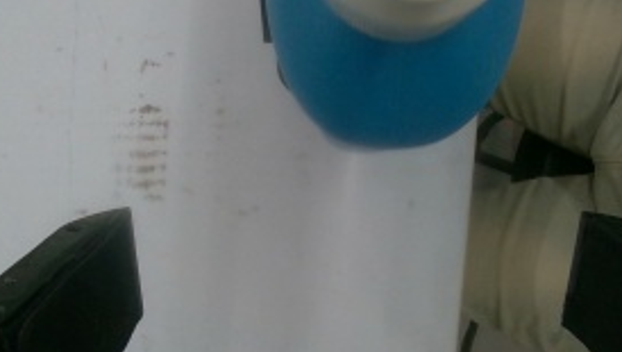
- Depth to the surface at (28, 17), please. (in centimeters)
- 37.8cm or so.
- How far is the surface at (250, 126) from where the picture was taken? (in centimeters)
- The camera is 36.4cm from the surface at (250, 126).
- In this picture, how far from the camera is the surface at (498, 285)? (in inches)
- Approximately 18.1in.
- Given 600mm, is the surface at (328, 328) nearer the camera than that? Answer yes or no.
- Yes
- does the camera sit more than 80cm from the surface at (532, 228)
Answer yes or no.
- No
